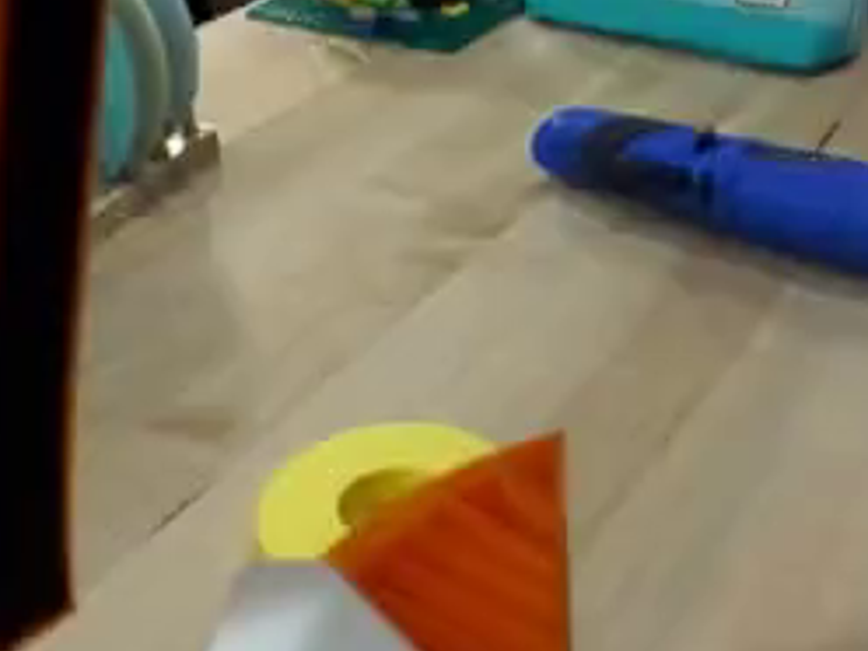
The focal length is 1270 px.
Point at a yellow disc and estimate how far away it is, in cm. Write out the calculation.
Pixel: (365, 463)
Edge pixels: (260, 536), (439, 424)
Size in pixels = √((439 - 260)² + (536 - 424)²) = 211 px
True size ≈ 7.5 cm
Distance from the camera = focal length · true size / size in pixels = 1270 · 7.5 / 211 = 45.1 cm
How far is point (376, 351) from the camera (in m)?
0.52
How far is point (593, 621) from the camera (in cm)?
39.8
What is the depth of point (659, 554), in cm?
42.2
